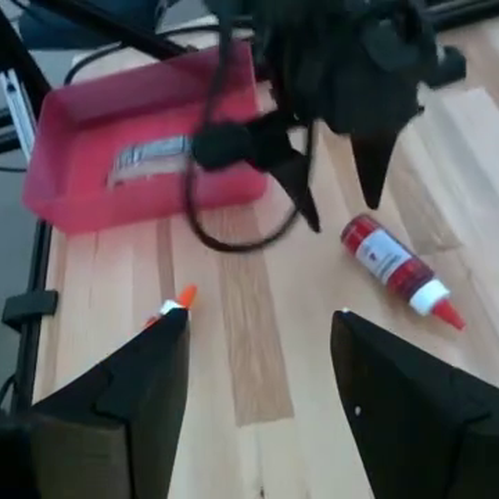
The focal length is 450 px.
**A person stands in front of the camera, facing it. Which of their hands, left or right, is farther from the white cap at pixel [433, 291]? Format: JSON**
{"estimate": "right"}

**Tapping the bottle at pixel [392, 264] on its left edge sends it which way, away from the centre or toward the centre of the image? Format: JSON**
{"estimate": "away from the centre"}

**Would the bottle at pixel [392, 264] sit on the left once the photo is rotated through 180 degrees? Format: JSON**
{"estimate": "yes"}

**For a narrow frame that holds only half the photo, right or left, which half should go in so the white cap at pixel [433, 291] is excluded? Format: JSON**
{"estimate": "left"}

